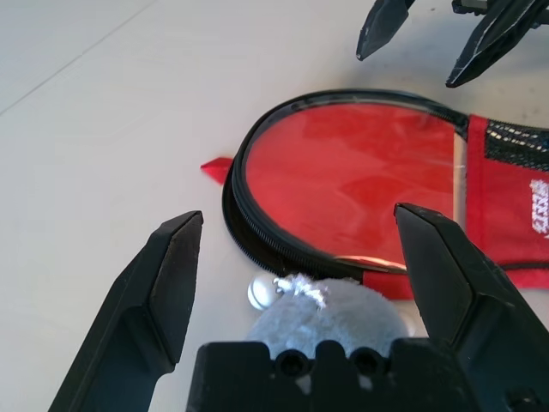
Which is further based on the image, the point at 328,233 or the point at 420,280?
the point at 328,233

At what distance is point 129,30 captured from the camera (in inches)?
17.96

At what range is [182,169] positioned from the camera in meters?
0.285

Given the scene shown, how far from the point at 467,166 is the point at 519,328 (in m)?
0.186

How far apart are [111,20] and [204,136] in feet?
1.037

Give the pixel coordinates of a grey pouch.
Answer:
(330, 313)

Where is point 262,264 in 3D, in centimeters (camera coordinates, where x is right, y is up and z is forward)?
(-0.8, -3.5, 20.8)

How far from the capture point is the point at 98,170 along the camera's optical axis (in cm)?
29.4

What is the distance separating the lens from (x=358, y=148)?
25.5 cm

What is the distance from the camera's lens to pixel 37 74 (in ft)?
1.331

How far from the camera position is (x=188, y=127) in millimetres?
318

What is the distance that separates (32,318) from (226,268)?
0.416 ft

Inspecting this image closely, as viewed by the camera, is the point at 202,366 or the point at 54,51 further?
the point at 54,51

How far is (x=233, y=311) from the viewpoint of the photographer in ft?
0.677

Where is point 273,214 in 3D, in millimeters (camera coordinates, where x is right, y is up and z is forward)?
(-1, -4, 221)

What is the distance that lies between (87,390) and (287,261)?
14.7 cm

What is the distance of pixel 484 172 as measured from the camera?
0.725 feet

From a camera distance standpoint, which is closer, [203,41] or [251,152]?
[251,152]
